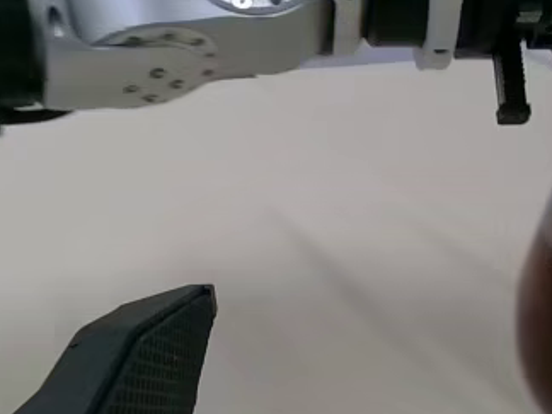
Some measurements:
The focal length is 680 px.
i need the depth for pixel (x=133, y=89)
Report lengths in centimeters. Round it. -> 26 cm from the camera.
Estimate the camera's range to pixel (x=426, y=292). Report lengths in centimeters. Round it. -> Roughly 39 cm from the viewpoint.
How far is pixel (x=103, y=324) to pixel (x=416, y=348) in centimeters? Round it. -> Estimated: 29 cm.
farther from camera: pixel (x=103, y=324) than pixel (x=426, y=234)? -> No
